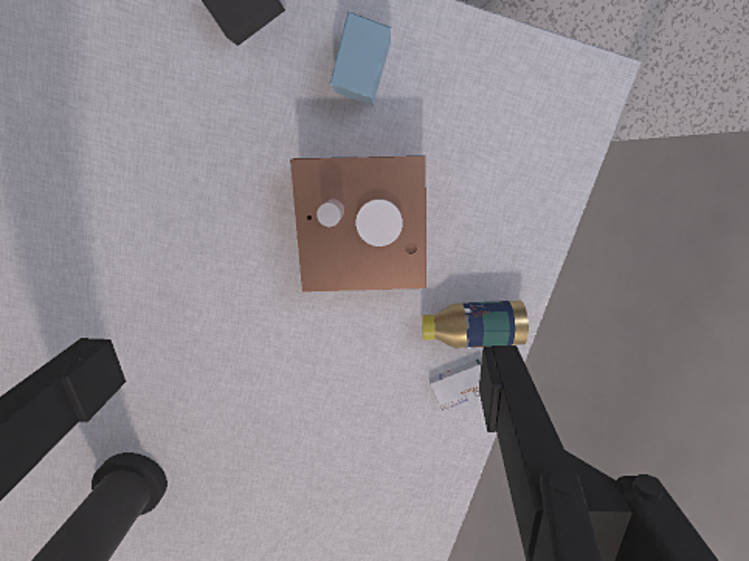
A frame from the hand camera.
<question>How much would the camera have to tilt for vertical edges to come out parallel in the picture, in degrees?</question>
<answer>74</answer>
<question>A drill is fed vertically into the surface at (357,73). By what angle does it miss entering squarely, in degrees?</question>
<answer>0</answer>
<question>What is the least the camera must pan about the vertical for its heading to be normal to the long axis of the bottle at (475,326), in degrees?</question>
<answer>3</answer>
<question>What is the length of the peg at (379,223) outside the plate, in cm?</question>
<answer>1.1</answer>
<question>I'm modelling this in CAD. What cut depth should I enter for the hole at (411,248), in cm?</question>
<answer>0.6</answer>
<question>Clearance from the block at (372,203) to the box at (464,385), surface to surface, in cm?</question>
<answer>13.4</answer>
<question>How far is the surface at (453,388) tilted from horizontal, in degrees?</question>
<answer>0</answer>
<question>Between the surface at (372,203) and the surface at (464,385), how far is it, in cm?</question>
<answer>26.5</answer>
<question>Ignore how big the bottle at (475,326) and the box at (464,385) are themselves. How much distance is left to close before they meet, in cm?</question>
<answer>3.2</answer>
